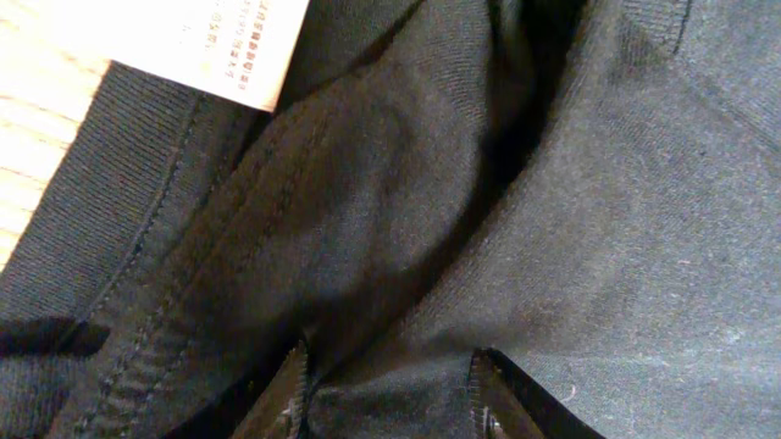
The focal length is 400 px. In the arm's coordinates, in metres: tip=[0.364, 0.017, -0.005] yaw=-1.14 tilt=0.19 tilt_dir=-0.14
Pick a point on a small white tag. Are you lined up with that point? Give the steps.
Small white tag: pixel (215, 44)
Where the gripper would land: (387, 357)
Offset right in the image ≈ -0.033 m
Offset up in the image ≈ 0.070 m
Image right, in the arm's axes = (cos(yaw), sin(yaw)) = (cos(-1.14), sin(-1.14)) = (0.418, -0.909)
Image up, in the arm's axes = (-sin(yaw), cos(yaw)) = (0.909, 0.418)
Move = offset right × image right + offset up × image up = -0.033 × (0.418, -0.909) + 0.070 × (0.909, 0.418) = (0.050, 0.059) m
Target = tip + move = (0.364, 0.017) + (0.050, 0.059) = (0.414, 0.076) m
Distance to move = √(0.050² + 0.059²) = 0.077 m
Lined up (within 0.02 m)? 0.077 ≥ 0.02, so no
